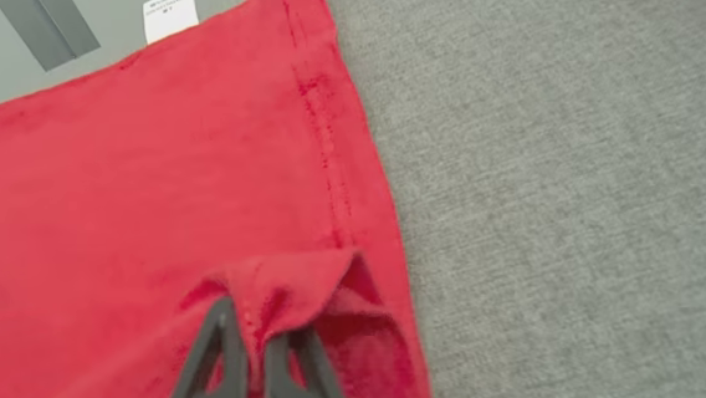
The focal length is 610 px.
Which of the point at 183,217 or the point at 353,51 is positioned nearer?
the point at 183,217

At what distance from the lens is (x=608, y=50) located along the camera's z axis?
0.667 feet

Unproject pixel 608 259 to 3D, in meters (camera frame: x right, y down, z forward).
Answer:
(0.057, 0.014, 0.152)

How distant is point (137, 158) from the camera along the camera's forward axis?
22.7cm

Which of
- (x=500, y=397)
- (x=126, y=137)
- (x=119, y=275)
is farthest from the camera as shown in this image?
(x=126, y=137)

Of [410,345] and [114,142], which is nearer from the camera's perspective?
[410,345]

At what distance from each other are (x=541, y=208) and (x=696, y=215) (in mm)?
32

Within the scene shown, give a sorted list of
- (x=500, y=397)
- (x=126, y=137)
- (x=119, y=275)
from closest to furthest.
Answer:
(x=500, y=397) → (x=119, y=275) → (x=126, y=137)

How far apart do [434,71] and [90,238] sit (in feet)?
0.423

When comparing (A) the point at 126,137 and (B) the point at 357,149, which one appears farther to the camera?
(A) the point at 126,137

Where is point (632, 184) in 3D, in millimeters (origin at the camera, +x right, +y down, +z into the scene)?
(67, -3, 166)

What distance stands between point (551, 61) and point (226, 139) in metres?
0.106

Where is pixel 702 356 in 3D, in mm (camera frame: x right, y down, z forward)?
(69, 32, 133)

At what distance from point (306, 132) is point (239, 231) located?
4.4cm

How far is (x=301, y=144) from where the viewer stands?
20.2 centimetres

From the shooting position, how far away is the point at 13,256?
0.203m

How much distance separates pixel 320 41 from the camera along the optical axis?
23.1cm

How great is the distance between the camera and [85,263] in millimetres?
191

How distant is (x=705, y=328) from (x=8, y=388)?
0.574 ft

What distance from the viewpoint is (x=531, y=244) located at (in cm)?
16.0

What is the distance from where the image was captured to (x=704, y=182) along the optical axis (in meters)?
0.162

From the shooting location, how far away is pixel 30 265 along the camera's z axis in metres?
0.197
